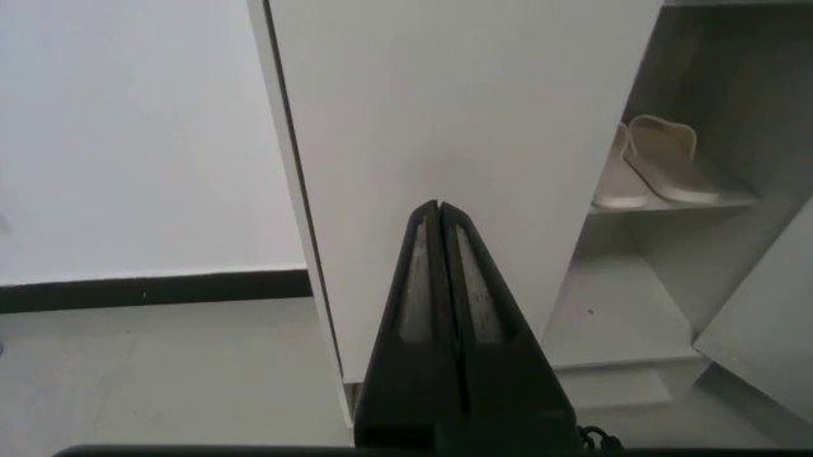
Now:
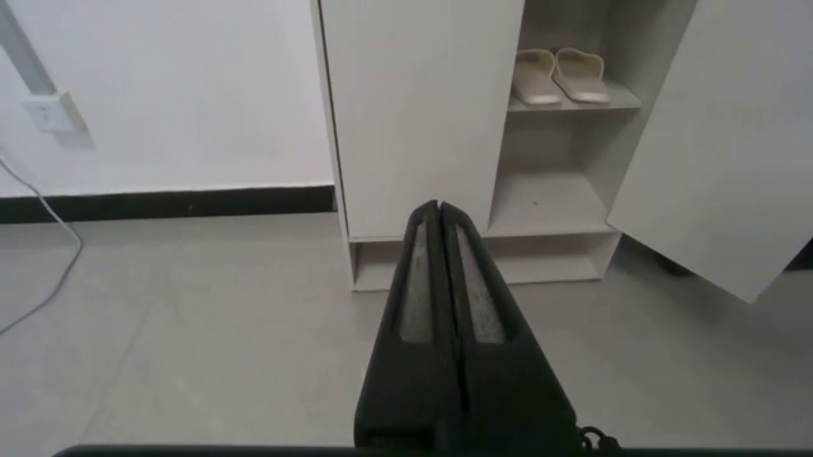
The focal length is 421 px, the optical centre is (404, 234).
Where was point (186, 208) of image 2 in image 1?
[139, 297]
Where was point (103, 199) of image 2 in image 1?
[32, 289]
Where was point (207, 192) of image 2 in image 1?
[164, 278]
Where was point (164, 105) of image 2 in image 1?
[97, 182]
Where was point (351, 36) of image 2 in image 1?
[331, 147]
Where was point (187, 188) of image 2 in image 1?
[138, 274]
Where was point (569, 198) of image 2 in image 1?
[635, 303]
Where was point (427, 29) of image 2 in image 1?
[460, 134]
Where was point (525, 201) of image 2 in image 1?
[576, 308]
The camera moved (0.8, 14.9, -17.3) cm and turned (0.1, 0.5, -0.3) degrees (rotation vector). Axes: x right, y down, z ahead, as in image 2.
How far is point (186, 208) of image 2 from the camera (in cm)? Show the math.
Match in image 1: (139, 297)
Lens distortion: small
Without the rotation = (139, 297) rotated by (-0.1, -0.5, 0.3) degrees = (133, 297)
Disparity in y = 297 - 208 = 89 px
Pixels from centre = 297 - 234 = 63 px
Depth = (focal length * move down - pixels from centre * move ahead) / disparity = (421 * 14.9 - 63 * (-17.3)) / 89 = (6272.9 - (-1089.9)) / 89 = 7362.8 / 89 = 82.7 cm
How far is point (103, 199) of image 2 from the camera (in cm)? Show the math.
Match in image 1: (32, 289)
Lens distortion: small
Without the rotation = (32, 289) rotated by (-0.1, -0.5, 0.3) degrees = (25, 288)
Disparity in y = 288 - 199 = 89 px
Pixels from centre = 288 - 234 = 54 px
Depth = (focal length * move down - pixels from centre * move ahead) / disparity = (421 * 14.9 - 54 * (-17.3)) / 89 = (6272.9 - (-934.2)) / 89 = 7207.1 / 89 = 81.0 cm
